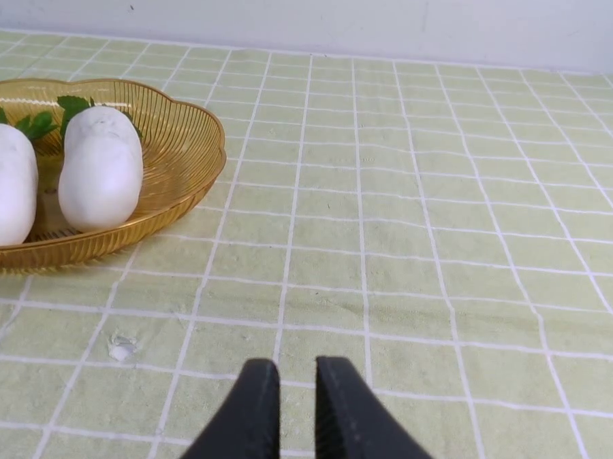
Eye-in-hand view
**Question:** Tell me whether the spot at pixel (433, 362) is closer to the camera than the amber plate at pixel (184, 145). Reply YES or NO.
**Answer:** YES

**Question:** Tell me: the spot at pixel (421, 234) or the spot at pixel (287, 131), which is nearer the camera?
**Answer:** spot at pixel (421, 234)

**Question:** Estimate the distance that separates the spot at pixel (194, 115) and the amber plate at pixel (184, 145). (Unit: inches) Just the number.
**Answer:** 1.0

**Question:** So how far away from us is the spot at pixel (403, 257) in this picture? (Unit: inches) Just the number.
**Answer:** 15.7

**Question:** Next: the spot at pixel (194, 115) or the spot at pixel (349, 125), which is closer to the camera?
**Answer:** spot at pixel (194, 115)

**Question:** i need the depth for the spot at pixel (267, 298)
(Unit: inches) Just the number.
**Answer:** 13.9

**Question:** Not the pixel distance, the real one: how far is the spot at pixel (349, 125) from the spot at pixel (433, 362)? (Unit: inches) Just the number.
**Answer:** 11.8

